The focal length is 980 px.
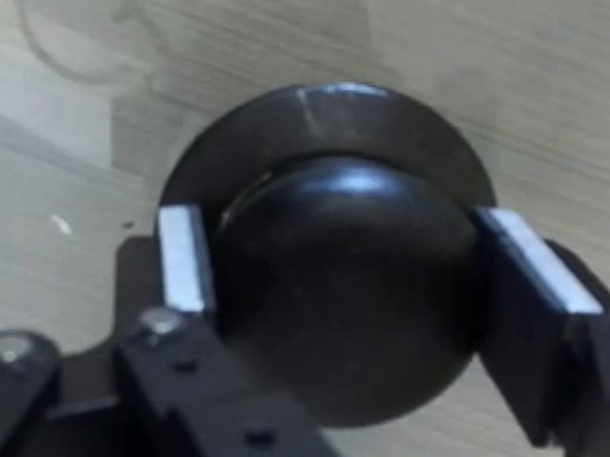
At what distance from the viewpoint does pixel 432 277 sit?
0.515ft

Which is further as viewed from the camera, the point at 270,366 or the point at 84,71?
the point at 84,71

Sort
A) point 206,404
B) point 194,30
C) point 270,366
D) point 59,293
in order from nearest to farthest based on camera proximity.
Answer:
1. point 206,404
2. point 270,366
3. point 194,30
4. point 59,293

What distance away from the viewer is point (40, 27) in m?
0.21

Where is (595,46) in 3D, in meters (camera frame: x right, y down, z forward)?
(0.062, -0.040, 0.221)

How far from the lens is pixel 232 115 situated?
0.17m

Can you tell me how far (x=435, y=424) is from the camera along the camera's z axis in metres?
0.26

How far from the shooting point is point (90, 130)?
217 mm

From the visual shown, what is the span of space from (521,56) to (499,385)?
87 millimetres

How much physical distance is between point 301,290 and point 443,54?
0.278ft

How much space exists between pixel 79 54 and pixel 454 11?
81 millimetres

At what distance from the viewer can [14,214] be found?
0.22 metres

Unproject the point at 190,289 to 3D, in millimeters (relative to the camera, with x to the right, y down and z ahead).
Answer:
(-16, 9, 138)

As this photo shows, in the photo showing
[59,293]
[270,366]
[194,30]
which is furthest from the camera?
[59,293]

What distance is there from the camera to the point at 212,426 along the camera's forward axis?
0.329 feet

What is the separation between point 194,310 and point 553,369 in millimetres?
50

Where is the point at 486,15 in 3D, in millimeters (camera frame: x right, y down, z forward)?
(38, -46, 216)

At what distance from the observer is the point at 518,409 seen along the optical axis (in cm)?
15.4

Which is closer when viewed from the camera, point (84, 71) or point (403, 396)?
point (403, 396)

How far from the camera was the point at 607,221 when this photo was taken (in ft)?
0.79

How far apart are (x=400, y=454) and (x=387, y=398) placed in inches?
4.07

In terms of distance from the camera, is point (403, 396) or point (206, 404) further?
point (403, 396)

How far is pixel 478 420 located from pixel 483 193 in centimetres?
10.0
